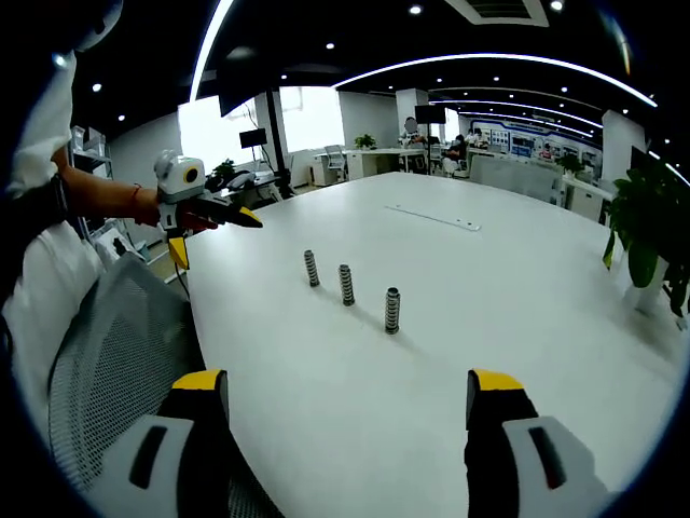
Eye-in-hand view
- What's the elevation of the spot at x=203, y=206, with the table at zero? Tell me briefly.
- It's 6.1 inches up.
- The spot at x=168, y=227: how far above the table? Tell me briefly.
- Its height is 5.9 inches.
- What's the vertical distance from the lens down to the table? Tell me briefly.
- The camera is at 8.0 inches.
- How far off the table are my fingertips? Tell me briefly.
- I'd estimate 3.4 inches.
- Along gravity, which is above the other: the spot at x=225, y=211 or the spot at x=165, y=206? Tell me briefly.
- It's the spot at x=165, y=206.
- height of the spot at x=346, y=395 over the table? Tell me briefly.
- It's 0.0 inches up.
